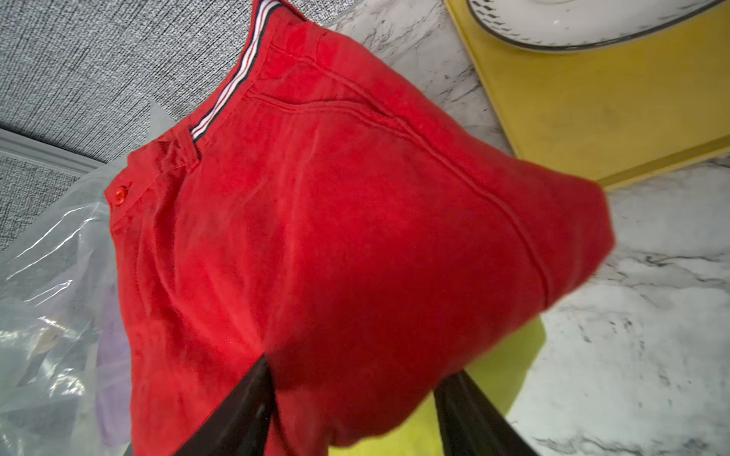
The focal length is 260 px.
[request] Please estimate how far point (589,432) lies from point (626,431). (in cm) Number only.
[reply] 1.9
[request] From point (621,197), how far is point (635,432)? (in cm) Number only.
[reply] 14.2
[request] Using depth, how far is point (303,52) from point (221,304)? (in cm) Number only.
[reply] 16.1
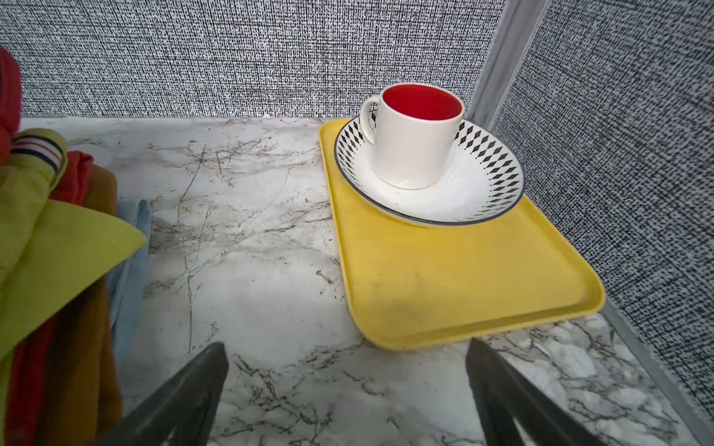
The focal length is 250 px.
[request] Please estimate how far point (183,304) lies from point (379,75). (in cm) Number only.
[reply] 39.2
[request] From point (566,127), how far is point (608,145)? (in cm) Number only.
[reply] 5.4
[request] Using depth, how far is point (383,312) from point (130,76)? (in cm) Number only.
[reply] 46.0
